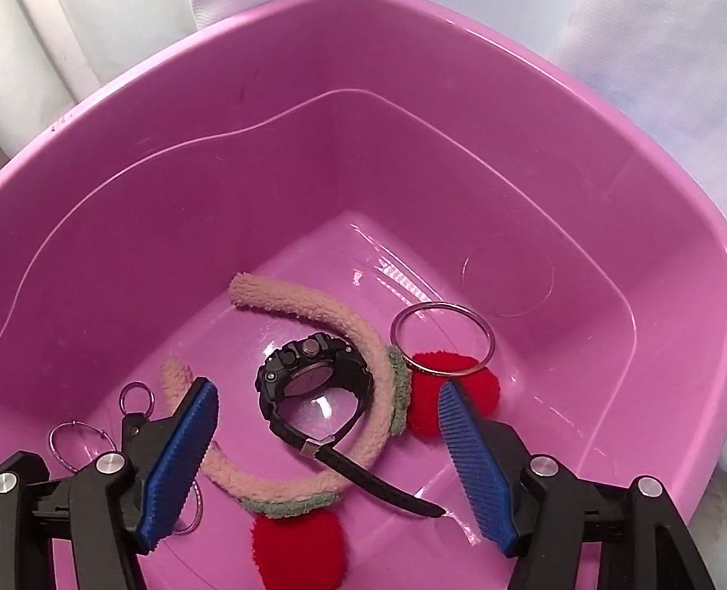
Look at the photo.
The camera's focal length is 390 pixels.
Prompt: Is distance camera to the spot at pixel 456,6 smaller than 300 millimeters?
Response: Yes.

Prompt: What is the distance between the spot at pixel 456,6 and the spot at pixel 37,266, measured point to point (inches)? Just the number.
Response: 9.8

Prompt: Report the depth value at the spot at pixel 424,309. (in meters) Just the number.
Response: 0.286

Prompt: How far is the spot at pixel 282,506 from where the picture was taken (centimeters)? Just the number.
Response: 19.9

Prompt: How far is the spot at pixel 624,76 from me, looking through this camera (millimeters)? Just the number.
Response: 113

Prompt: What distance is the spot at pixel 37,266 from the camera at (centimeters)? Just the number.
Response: 14.3

